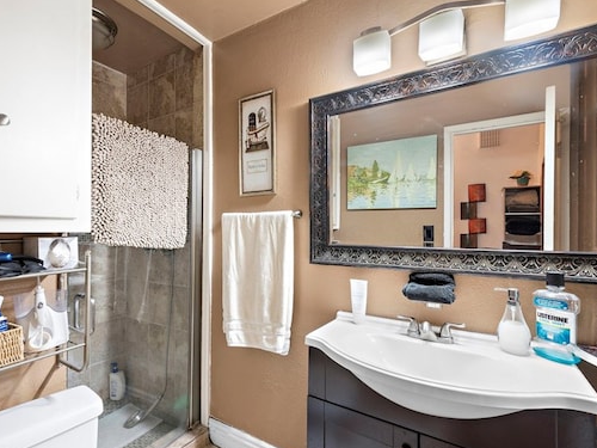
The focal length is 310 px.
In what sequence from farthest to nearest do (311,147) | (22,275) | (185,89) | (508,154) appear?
(185,89) > (311,147) > (508,154) > (22,275)

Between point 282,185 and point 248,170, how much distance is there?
0.68ft

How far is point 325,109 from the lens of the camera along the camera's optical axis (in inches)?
52.7

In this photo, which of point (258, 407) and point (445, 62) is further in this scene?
point (258, 407)

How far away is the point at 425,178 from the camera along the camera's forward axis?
1.16 meters

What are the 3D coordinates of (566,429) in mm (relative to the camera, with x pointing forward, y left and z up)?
(694, -584, -451)

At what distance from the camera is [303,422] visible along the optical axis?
4.41 feet

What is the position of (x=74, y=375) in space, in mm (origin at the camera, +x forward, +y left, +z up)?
(1413, 1098, -743)

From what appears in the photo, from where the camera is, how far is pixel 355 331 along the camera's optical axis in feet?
3.71

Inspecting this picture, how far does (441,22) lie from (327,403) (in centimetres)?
130

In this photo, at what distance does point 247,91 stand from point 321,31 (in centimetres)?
44

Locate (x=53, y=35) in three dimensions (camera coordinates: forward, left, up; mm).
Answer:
(932, 769, 589)

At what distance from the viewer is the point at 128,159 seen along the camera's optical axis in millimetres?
1274

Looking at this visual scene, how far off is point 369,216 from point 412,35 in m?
0.69

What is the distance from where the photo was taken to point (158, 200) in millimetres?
1424

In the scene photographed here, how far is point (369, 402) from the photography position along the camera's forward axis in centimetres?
90

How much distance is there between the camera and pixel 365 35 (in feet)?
3.96

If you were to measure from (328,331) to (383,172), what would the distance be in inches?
25.3

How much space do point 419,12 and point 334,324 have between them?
1216mm

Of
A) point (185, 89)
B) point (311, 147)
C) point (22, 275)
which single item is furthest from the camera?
point (185, 89)

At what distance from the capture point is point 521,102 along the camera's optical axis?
3.38 ft

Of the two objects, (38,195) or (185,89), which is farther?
(185,89)

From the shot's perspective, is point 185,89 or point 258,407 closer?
point 258,407
